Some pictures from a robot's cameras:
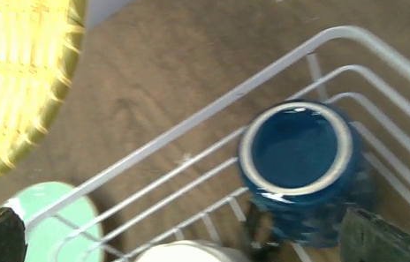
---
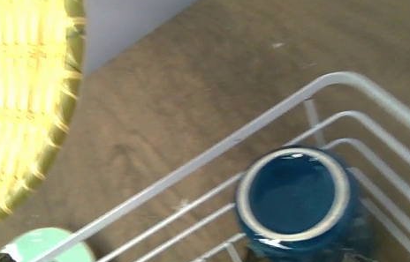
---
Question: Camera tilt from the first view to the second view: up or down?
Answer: up

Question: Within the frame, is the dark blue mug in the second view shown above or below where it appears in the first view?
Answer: below

